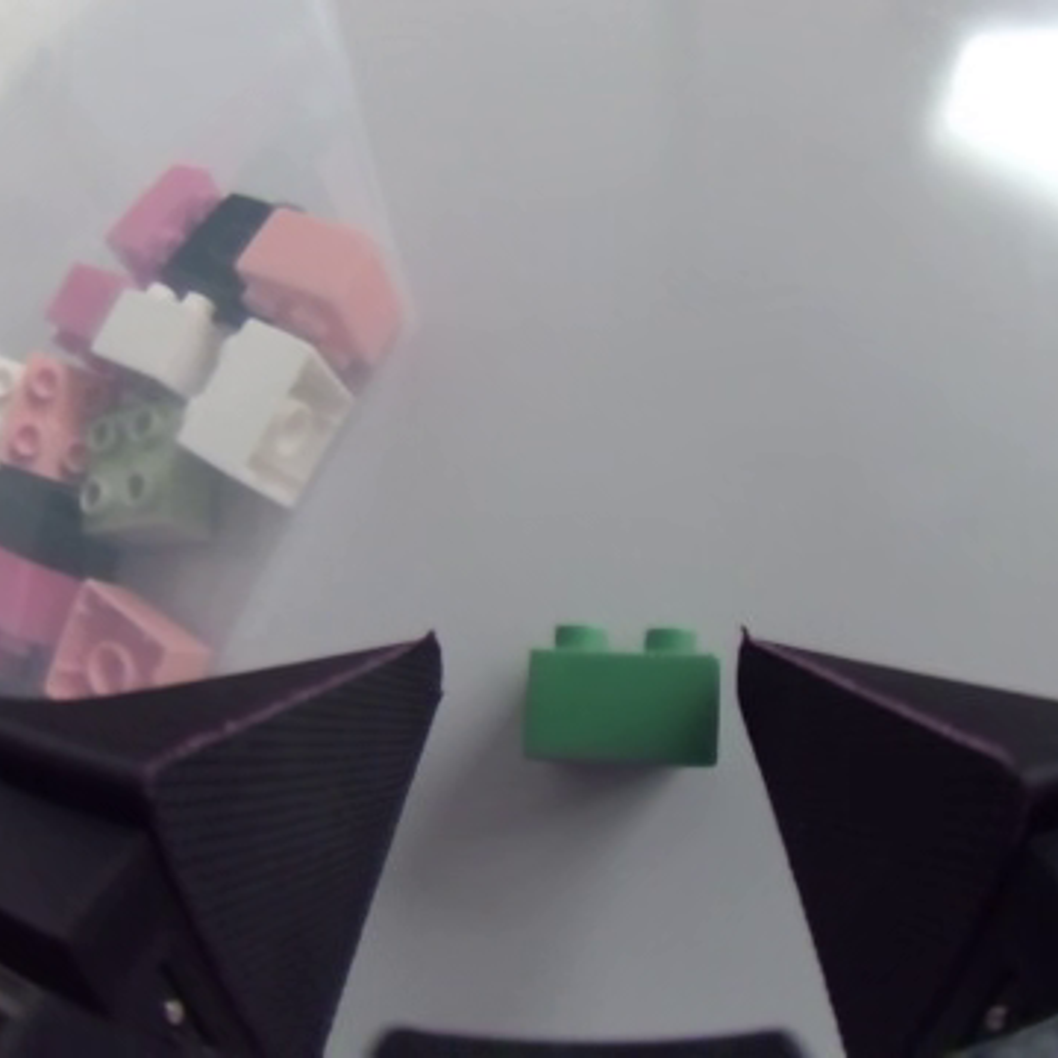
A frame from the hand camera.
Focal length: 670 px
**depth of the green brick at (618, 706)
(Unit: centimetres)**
10.3 cm

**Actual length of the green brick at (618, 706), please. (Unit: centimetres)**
3.1 cm

